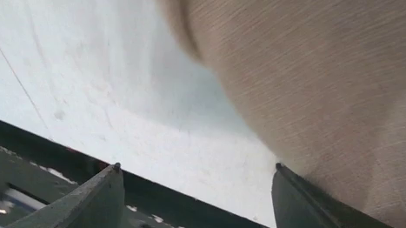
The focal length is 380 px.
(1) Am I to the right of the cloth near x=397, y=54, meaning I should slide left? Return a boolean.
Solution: false
